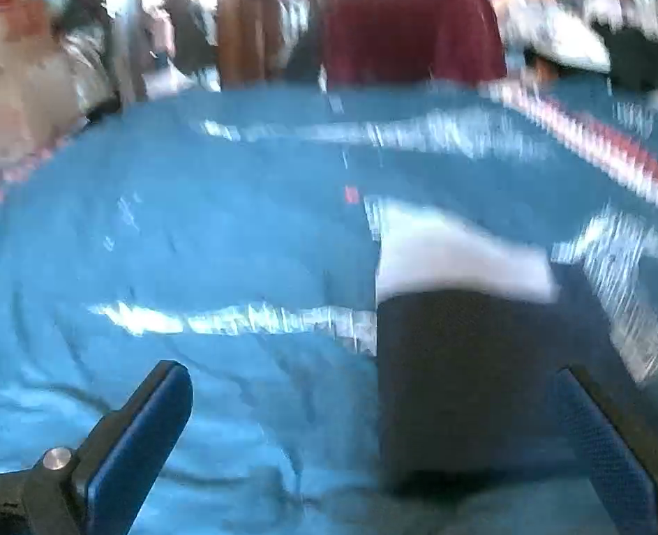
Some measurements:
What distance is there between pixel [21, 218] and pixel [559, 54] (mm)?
1635 millimeters.

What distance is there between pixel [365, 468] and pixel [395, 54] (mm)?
1471 millimeters.

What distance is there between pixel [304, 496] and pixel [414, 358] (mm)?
153 millimeters.

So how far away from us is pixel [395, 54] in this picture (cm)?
142.6 centimeters.

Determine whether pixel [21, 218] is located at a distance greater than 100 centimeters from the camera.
No.

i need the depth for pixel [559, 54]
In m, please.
1.240 meters.

